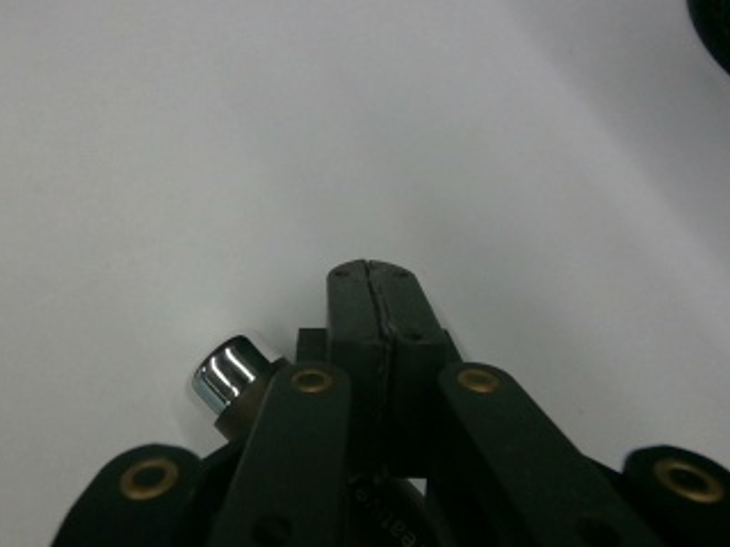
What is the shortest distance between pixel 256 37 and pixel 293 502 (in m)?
0.133

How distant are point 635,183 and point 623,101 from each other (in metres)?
0.026

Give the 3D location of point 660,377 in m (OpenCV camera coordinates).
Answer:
(0.067, 0.024, 0.118)

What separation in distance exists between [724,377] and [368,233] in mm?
88

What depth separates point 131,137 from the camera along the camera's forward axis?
0.128m

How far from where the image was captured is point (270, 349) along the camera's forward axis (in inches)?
3.90

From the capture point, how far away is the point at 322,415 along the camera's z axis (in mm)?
62

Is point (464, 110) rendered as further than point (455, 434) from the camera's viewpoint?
Yes

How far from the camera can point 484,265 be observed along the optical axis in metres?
0.124

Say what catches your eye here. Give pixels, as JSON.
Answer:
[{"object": "small chrome-capped cylinder", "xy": [229, 374]}]

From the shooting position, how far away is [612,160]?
0.136 meters

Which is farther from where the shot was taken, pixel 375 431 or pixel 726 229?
pixel 726 229

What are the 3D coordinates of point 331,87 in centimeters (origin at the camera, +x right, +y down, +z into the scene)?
(-1.0, -5.2, 13.8)

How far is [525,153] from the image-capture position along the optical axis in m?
0.135

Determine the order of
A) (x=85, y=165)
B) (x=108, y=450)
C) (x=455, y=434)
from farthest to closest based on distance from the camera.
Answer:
(x=85, y=165) > (x=108, y=450) > (x=455, y=434)

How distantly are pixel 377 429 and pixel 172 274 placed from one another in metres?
0.068

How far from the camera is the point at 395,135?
0.134 meters

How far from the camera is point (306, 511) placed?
0.048m
